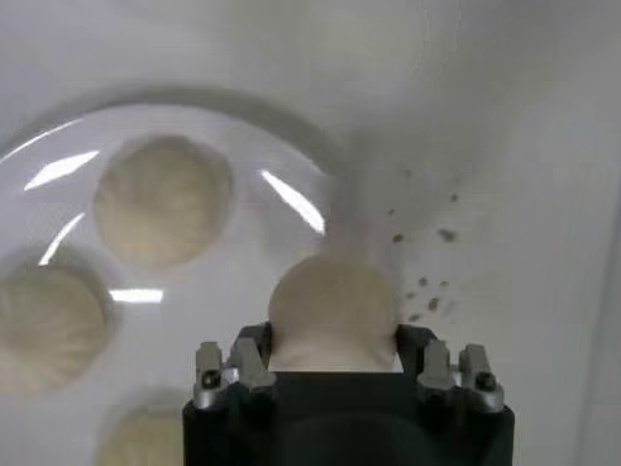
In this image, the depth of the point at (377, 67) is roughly 35.5 centimeters.
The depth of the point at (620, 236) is 39.9 centimeters.
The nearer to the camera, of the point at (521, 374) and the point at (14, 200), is the point at (14, 200).
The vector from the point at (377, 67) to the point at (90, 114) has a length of 23.6 centimeters.
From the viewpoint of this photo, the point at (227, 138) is 33.8 centimeters away.
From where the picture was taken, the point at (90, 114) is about 31.9 centimeters away.
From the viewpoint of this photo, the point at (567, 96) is 38.4 centimeters away.
